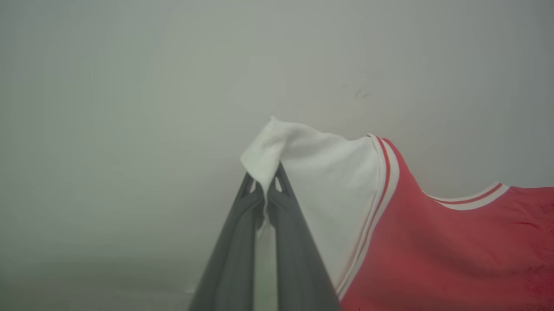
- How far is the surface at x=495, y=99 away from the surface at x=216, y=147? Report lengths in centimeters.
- about 45.9 cm
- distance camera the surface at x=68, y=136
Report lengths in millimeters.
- about 300 mm
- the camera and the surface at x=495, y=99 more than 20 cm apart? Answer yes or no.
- yes
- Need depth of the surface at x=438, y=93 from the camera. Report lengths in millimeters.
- about 320 mm
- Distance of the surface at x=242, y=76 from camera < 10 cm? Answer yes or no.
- no
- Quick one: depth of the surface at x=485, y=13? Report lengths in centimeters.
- about 28.7 cm
